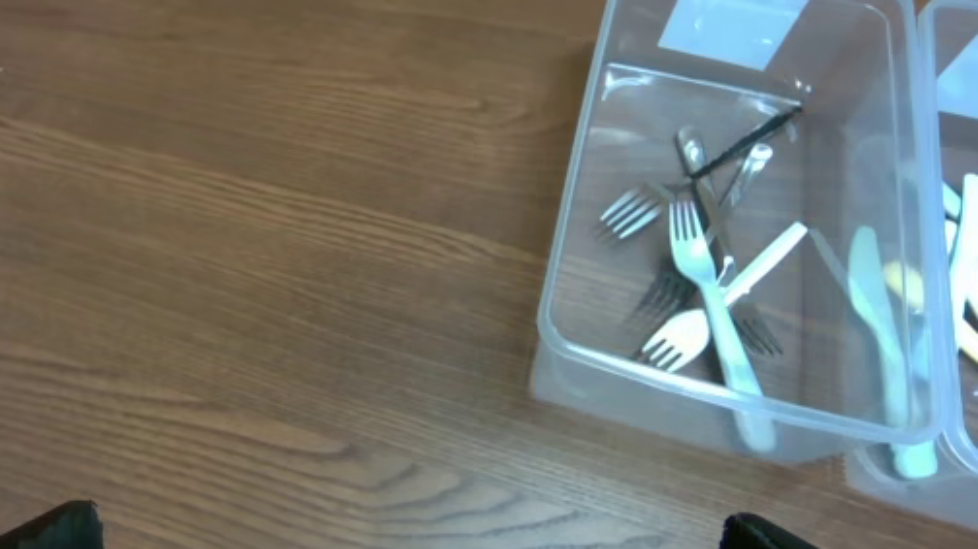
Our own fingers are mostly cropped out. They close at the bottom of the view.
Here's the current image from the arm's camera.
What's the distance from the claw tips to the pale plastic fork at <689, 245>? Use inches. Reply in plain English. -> The Euclidean distance from the gripper fingertips to the pale plastic fork at <689, 245> is 14.4 inches.
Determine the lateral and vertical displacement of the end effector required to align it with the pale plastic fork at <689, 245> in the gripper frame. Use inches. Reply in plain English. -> The alignment correction needed for the pale plastic fork at <689, 245> in the gripper frame is 7.0 inches right and 2.7 inches down.
